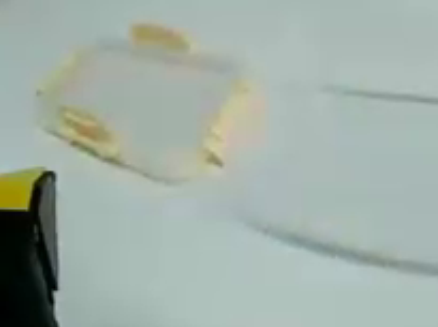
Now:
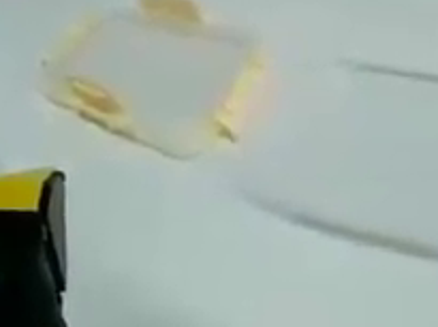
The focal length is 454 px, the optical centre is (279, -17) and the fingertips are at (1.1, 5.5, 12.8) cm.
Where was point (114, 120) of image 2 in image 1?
[105, 148]
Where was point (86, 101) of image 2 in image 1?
[78, 130]
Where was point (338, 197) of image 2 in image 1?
[328, 217]
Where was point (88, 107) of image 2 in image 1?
[80, 136]
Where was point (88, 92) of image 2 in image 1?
[80, 122]
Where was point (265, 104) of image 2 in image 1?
[253, 129]
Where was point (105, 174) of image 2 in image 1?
[97, 198]
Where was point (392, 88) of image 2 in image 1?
[376, 111]
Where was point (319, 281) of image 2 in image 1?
[312, 297]
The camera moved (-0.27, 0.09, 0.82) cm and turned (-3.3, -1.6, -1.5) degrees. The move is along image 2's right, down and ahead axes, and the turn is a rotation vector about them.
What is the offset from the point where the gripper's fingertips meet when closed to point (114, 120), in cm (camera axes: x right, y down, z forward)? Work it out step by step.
Match in image 1: (105, 148)
Lens distortion: too large to triangulate
Estimated depth ≈ 27.7 cm
Right of the camera ≈ -11.0 cm
Down from the camera ≈ 9.1 cm
From the fingertips = (right, down, depth) - fingertips = (-11.0, 9.1, 27.7) - (1.1, 5.5, 12.8) = (-12.1, 3.6, 14.9) cm
Between the fingers? no
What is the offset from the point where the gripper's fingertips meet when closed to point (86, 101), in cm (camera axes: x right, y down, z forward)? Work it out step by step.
Match in image 1: (78, 130)
Lens distortion: too large to triangulate
Estimated depth ≈ 28.5 cm
Right of the camera ≈ -13.3 cm
Down from the camera ≈ 8.2 cm
From the fingertips = (right, down, depth) - fingertips = (-13.3, 8.2, 28.5) - (1.1, 5.5, 12.8) = (-14.4, 2.7, 15.7) cm
Between the fingers? no
